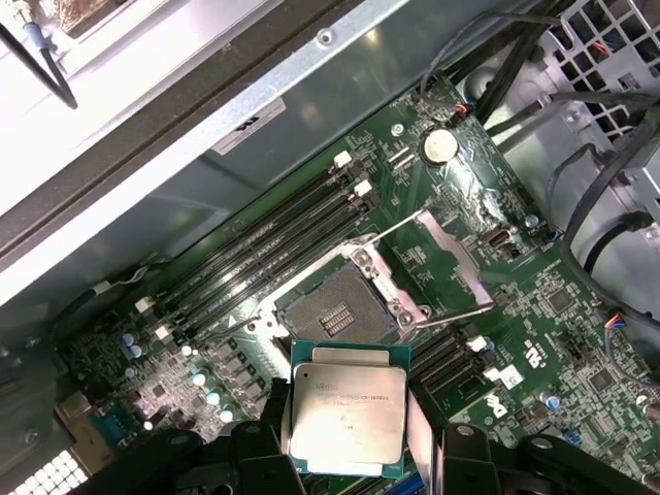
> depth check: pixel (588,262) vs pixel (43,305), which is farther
pixel (588,262)
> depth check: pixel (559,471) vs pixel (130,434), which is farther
pixel (130,434)
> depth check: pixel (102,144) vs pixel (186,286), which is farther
pixel (186,286)
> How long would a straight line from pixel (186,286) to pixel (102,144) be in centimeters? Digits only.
16.4
